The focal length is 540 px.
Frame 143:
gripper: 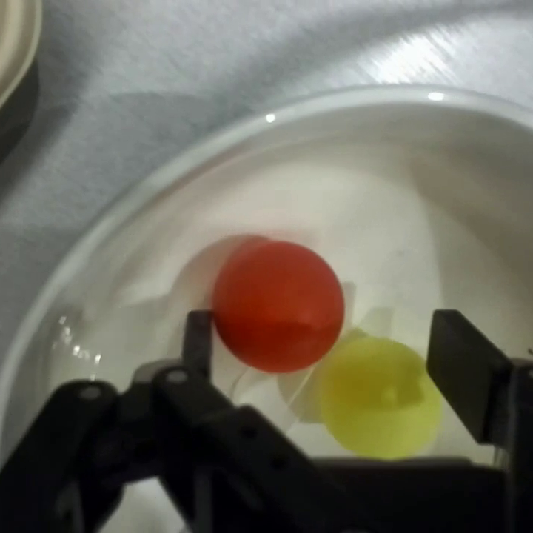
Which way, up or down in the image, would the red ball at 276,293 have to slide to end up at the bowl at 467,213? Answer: Up.
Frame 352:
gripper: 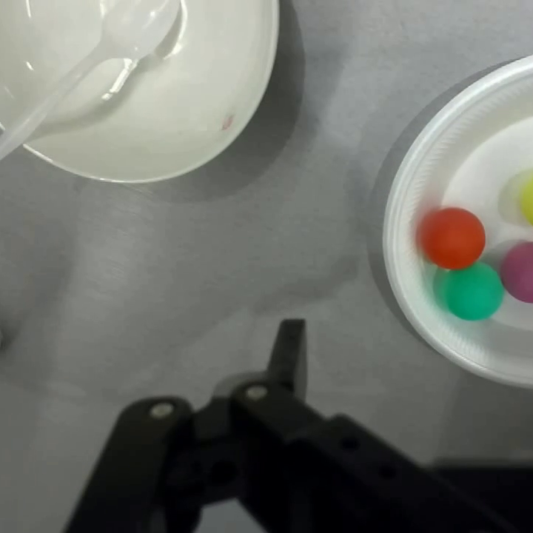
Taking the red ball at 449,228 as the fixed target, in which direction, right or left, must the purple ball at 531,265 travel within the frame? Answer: Left.
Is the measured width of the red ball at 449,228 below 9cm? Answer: Yes.
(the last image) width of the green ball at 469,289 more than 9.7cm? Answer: No.
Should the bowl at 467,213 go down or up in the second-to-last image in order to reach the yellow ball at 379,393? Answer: Down.
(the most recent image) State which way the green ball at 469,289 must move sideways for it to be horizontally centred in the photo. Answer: Left.
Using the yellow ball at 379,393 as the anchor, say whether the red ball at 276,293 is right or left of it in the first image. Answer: Left.
